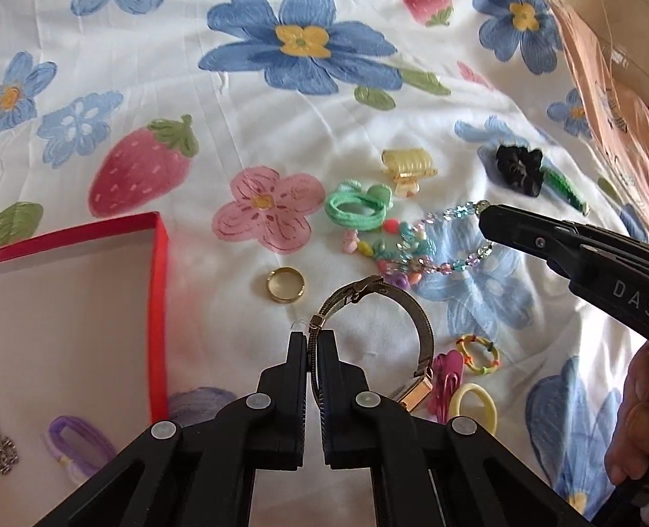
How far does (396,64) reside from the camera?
374 mm

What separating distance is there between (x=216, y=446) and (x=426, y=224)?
20.7 centimetres

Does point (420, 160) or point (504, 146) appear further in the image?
point (504, 146)

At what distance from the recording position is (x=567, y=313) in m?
0.19

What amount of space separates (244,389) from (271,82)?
313mm

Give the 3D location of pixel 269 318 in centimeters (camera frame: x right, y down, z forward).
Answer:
(-3.2, 3.2, 17.5)

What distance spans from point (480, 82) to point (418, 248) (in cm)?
44.9

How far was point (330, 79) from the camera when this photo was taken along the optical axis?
0.33 m

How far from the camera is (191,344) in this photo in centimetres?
16.1

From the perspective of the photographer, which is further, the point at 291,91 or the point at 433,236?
the point at 291,91

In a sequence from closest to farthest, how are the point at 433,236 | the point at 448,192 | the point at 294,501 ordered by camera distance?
the point at 294,501, the point at 433,236, the point at 448,192

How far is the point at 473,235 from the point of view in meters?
0.23

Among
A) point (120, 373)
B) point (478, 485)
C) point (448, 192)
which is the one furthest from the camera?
point (448, 192)

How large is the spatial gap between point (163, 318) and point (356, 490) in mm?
142

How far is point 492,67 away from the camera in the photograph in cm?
47.0

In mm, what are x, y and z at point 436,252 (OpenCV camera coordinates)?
(81, -7, 213)

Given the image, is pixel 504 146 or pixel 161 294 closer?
pixel 161 294

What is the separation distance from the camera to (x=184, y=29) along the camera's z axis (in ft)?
0.97

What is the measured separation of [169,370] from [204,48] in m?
0.39

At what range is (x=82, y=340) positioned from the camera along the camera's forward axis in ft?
0.49

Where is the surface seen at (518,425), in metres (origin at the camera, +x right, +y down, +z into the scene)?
(0.118, 0.097, 0.141)

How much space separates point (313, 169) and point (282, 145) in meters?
0.04

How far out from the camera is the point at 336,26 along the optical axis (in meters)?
0.37
